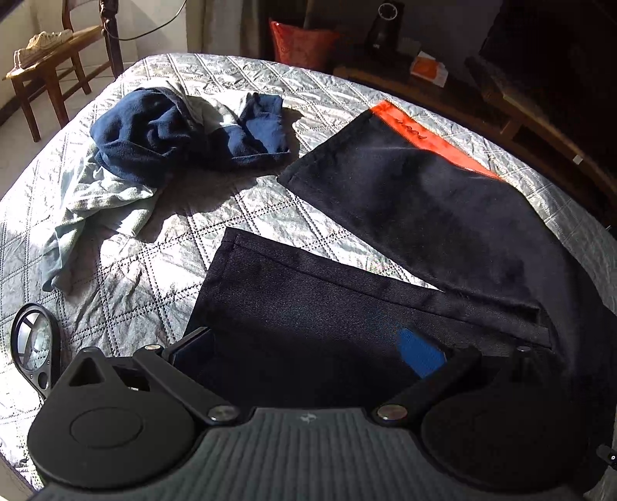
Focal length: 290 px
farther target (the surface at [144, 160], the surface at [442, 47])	The surface at [442, 47].
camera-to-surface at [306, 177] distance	28.5 centimetres.
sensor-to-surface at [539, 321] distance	23.1 centimetres.
